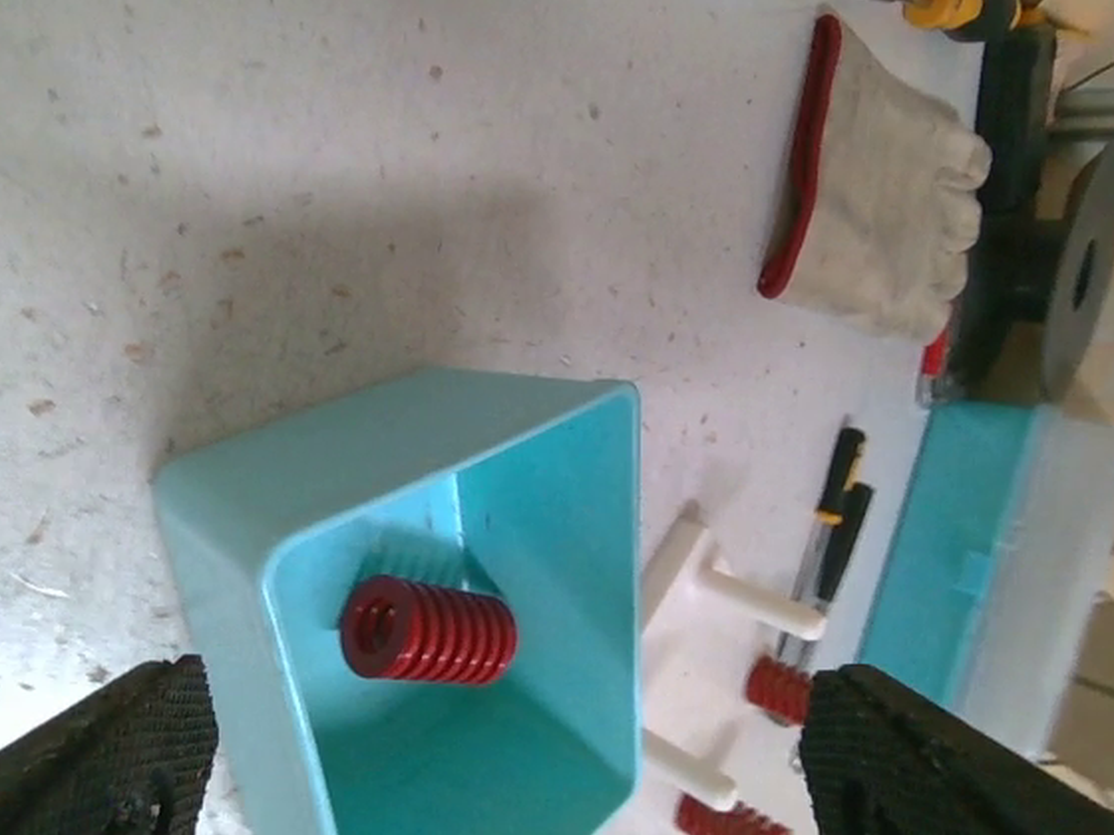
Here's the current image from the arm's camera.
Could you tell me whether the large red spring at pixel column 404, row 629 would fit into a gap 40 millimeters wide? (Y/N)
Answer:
Y
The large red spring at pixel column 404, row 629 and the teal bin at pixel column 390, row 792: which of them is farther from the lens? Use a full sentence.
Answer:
Depth comparison of the large red spring at pixel column 404, row 629 and the teal bin at pixel column 390, row 792: the farther is the teal bin.
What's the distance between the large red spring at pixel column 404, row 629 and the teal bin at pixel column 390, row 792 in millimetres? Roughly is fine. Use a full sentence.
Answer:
The estimated distance from the teal bin at pixel column 390, row 792 to the large red spring at pixel column 404, row 629 is 70 millimeters.
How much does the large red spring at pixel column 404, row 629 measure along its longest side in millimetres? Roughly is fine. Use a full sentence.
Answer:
At full length, the large red spring at pixel column 404, row 629 measures close to 55 millimeters.
